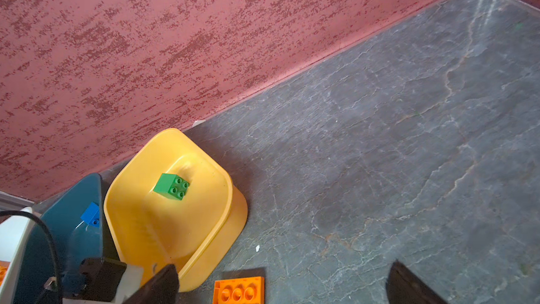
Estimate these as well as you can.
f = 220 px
| straight-line distance the orange lego at 237,293 to the yellow tub at 185,232 (mm) | 132 |
| camera proximity the green lego at 172,186 vs the orange lego at 237,293 | orange lego |
| breadth of the green lego at 172,186 (mm) | 51 |
